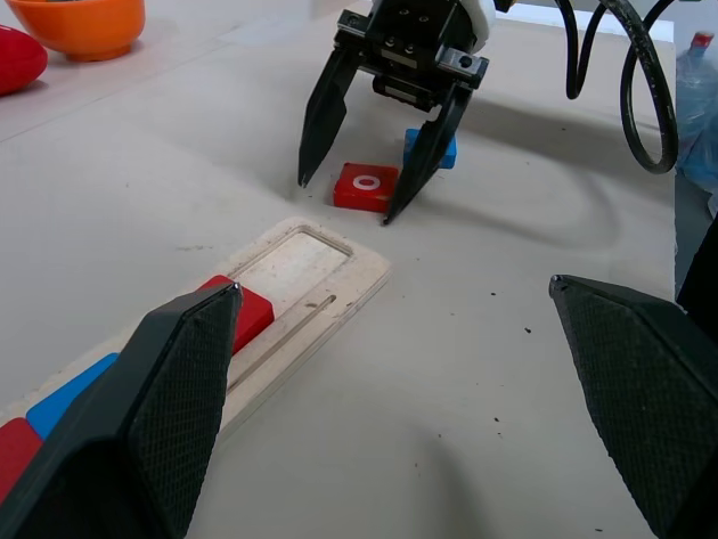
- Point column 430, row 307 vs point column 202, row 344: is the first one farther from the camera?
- Yes.
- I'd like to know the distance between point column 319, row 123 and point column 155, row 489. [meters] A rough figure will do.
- It comes to 0.21 m.
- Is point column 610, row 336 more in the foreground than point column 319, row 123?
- Yes.
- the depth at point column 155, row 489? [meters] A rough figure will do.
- The camera is 0.06 m from point column 155, row 489.
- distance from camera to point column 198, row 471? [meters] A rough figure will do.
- That's 0.08 m.
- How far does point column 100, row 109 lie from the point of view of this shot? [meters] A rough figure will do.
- The depth is 0.32 m.
